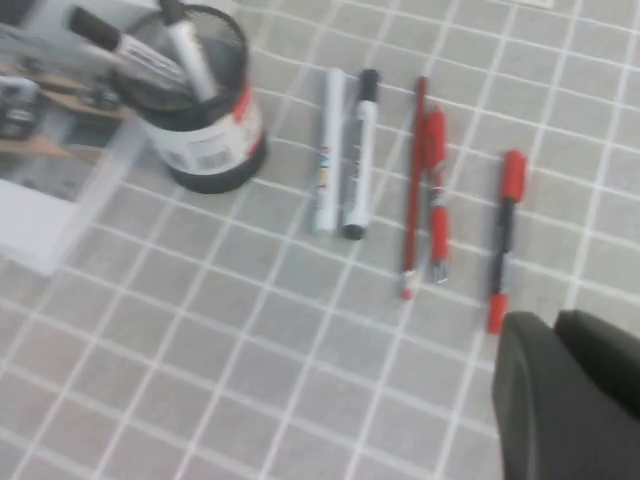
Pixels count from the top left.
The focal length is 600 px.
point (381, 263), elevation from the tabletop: 0.000 m
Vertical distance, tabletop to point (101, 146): 0.018 m
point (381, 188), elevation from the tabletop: 0.000 m
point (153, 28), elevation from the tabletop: 0.094 m
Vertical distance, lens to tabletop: 0.386 m
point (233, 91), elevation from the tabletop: 0.085 m
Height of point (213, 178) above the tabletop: 0.019 m
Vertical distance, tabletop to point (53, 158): 0.018 m
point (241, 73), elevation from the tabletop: 0.086 m
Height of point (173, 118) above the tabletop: 0.089 m
